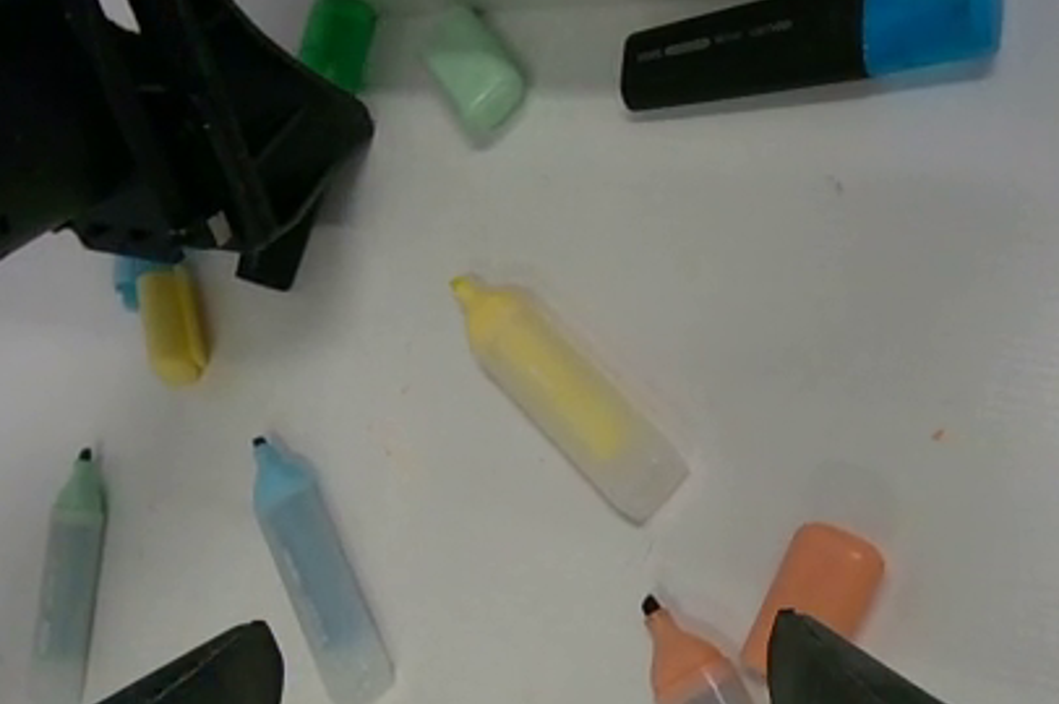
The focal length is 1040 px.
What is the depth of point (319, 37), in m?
0.361
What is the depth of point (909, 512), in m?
0.260
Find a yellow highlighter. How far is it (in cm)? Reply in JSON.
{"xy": [567, 405], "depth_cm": 29.7}
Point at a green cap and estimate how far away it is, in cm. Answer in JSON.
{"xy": [337, 37], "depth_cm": 35.9}
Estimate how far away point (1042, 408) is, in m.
0.248
